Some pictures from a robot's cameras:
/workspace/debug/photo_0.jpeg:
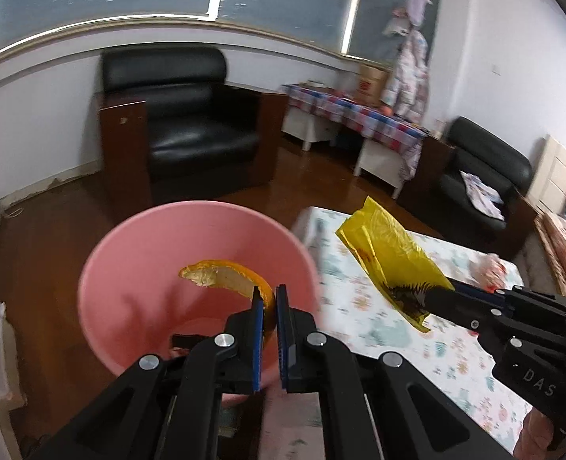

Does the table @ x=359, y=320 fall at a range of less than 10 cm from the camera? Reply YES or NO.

NO.

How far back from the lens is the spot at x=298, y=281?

Approx. 24.2 cm.

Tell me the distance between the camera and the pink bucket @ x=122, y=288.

Approx. 22.8 cm.

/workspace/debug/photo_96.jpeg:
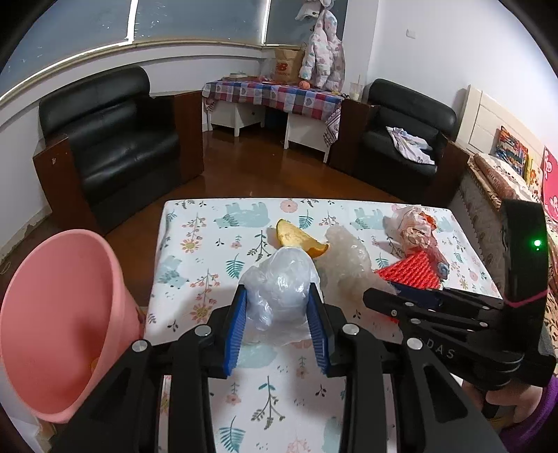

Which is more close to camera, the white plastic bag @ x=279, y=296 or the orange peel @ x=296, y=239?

The white plastic bag.

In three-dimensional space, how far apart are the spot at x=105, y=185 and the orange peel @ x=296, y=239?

Approx. 91.5 cm.

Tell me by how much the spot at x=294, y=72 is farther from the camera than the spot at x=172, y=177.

Approx. 39.3 cm.

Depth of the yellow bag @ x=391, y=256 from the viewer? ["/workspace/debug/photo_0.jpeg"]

Approx. 14.0 cm.

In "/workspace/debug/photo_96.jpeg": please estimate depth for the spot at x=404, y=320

Approx. 11.9 cm.

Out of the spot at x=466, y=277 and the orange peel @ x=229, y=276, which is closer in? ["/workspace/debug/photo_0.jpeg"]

The orange peel @ x=229, y=276.

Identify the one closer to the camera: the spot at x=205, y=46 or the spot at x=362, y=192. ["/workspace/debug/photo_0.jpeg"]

The spot at x=205, y=46.

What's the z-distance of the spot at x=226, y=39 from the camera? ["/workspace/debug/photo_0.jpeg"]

Approx. 128.7 cm.

